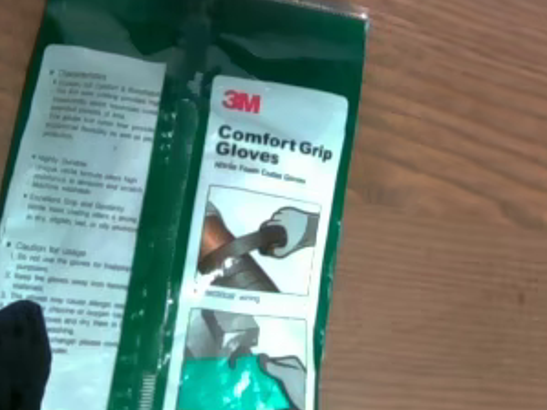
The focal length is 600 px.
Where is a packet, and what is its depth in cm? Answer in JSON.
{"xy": [167, 233], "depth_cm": 23.1}
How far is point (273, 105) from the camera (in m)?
0.250
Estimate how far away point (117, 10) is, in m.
0.249
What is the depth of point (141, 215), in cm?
23.2
